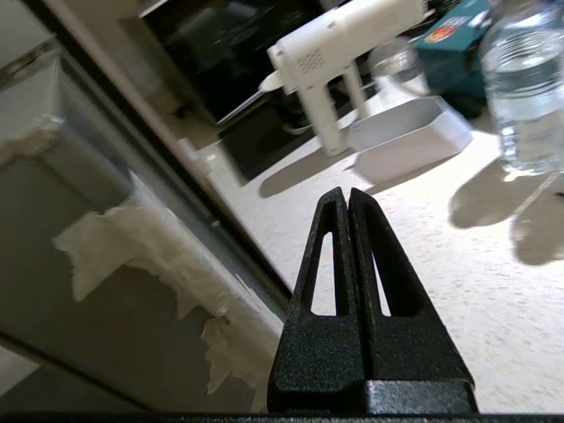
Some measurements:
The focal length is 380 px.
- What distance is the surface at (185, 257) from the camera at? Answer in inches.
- Around 5.1 inches.
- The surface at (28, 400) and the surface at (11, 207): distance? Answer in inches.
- My estimate is 34.0 inches.
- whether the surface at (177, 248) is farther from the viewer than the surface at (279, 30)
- No.
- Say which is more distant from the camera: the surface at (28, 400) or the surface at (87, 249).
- The surface at (28, 400) is further away.
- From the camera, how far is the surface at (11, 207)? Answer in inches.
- That's 4.4 inches.
